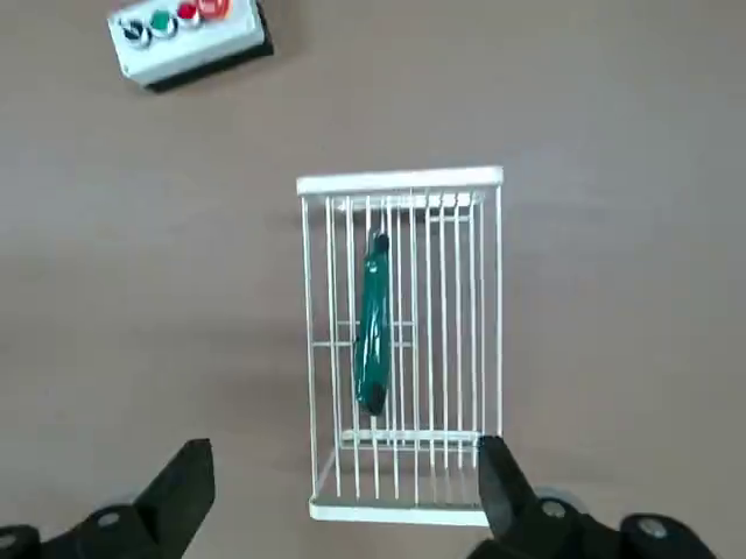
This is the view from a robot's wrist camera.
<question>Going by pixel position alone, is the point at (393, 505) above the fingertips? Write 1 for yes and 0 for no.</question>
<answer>0.</answer>
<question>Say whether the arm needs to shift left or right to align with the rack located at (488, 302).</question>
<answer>Right.</answer>
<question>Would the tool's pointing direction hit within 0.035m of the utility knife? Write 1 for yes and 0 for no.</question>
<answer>1</answer>
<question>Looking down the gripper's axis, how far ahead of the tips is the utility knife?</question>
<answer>0.282m.</answer>
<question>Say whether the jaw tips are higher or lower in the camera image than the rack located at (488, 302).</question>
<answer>Lower.</answer>
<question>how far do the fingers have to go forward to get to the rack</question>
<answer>0.400m.</answer>
